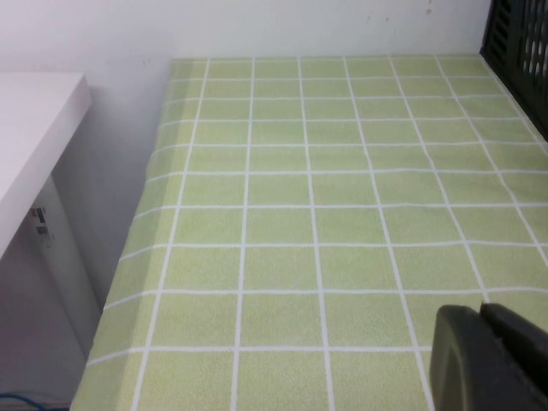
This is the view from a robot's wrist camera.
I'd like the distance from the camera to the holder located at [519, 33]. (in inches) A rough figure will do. 19 in.
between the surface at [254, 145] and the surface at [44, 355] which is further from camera The surface at [44, 355].
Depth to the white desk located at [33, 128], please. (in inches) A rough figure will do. 19 in.
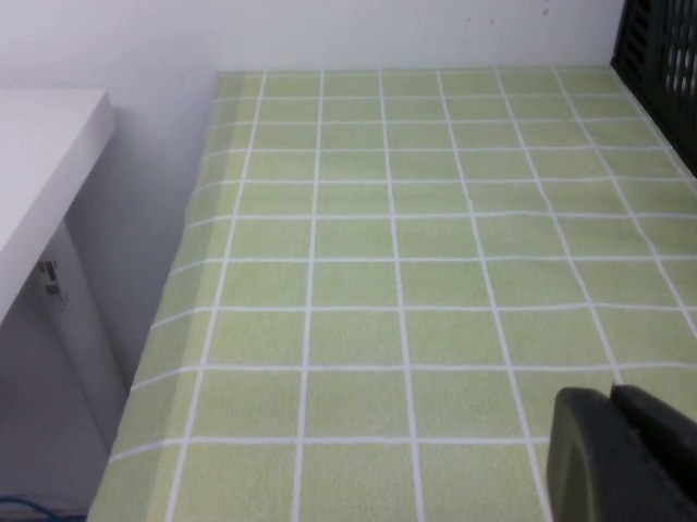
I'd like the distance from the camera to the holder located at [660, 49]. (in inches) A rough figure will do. 19 in.
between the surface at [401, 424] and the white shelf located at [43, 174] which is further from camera The white shelf located at [43, 174].
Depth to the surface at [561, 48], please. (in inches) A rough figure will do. 23 in.
